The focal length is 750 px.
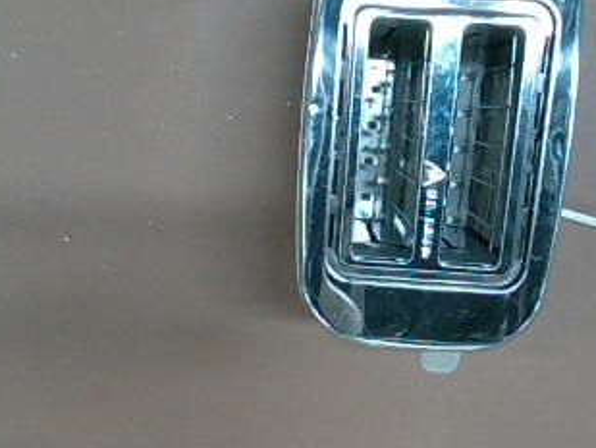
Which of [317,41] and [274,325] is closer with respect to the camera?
[317,41]

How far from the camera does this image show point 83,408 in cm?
65.2

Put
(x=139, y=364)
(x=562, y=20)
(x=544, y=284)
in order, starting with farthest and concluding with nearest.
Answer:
(x=139, y=364)
(x=544, y=284)
(x=562, y=20)

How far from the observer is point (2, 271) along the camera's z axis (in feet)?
2.08

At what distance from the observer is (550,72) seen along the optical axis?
425 millimetres

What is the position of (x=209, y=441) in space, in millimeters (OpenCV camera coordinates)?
(-79, 193, 655)

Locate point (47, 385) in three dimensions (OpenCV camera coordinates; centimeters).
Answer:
(-22.1, 14.2, 64.9)

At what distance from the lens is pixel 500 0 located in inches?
16.44

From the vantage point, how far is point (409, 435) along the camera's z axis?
2.131 ft

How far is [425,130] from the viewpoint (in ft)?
1.40

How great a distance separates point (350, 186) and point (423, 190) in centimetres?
4.2

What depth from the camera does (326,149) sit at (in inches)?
17.04

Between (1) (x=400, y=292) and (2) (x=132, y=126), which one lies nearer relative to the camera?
(1) (x=400, y=292)

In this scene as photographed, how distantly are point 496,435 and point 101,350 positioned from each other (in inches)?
13.95

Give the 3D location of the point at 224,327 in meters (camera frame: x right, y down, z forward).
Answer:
(-0.063, 0.089, 0.638)

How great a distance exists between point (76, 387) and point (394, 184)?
35.3 centimetres

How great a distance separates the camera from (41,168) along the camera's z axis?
0.62 metres

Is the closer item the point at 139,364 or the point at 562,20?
the point at 562,20

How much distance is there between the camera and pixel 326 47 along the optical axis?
0.42 metres

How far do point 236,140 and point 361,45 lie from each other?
0.21 m

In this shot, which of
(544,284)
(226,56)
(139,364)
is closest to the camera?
(544,284)

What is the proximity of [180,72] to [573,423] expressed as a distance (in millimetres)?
449

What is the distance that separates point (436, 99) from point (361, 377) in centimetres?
29.9
